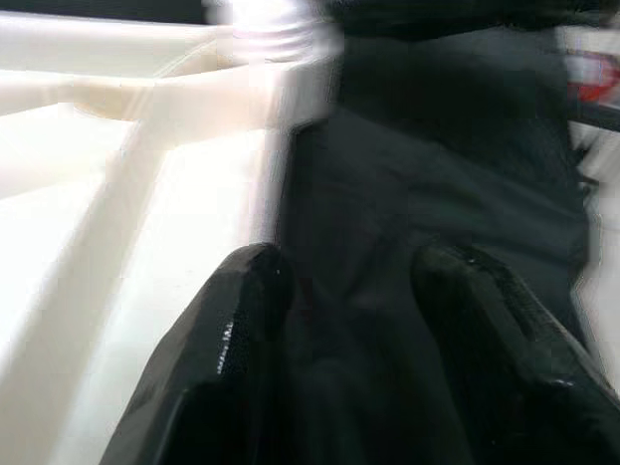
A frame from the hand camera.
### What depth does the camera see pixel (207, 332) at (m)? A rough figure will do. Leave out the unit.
0.06

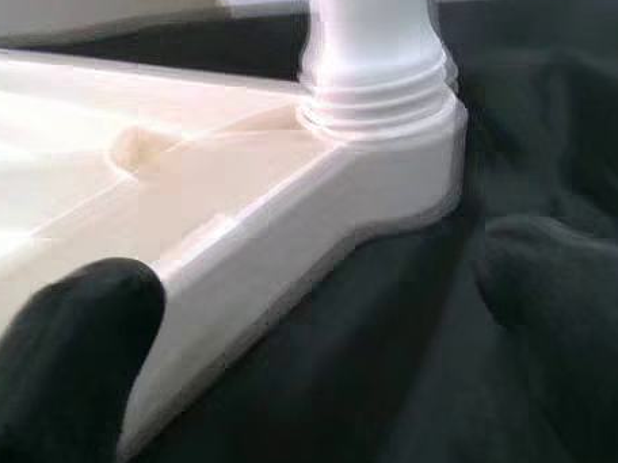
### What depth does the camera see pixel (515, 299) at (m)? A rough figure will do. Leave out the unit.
0.09

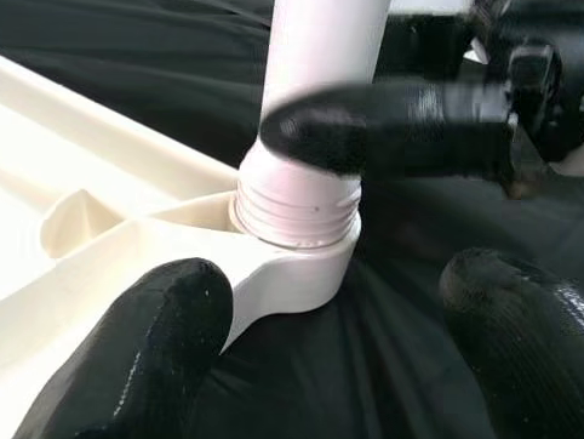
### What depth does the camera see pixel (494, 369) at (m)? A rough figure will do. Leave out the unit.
0.08

